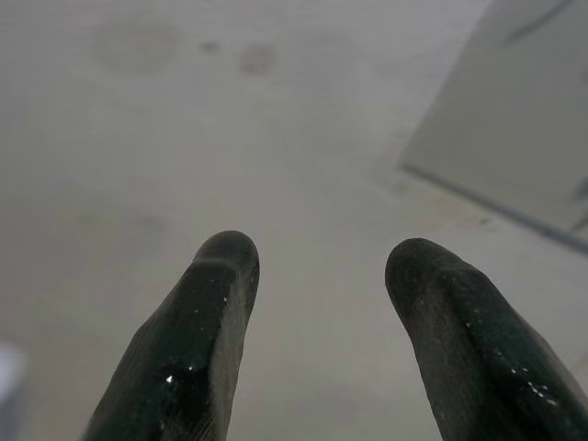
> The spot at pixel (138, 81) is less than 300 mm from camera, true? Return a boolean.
False
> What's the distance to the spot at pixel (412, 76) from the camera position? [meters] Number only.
0.326
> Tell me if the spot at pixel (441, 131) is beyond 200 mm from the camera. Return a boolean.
True
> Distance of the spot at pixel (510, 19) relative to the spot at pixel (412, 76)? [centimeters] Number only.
8.3
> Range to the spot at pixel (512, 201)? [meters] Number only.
0.355
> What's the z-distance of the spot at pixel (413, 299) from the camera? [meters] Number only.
0.088
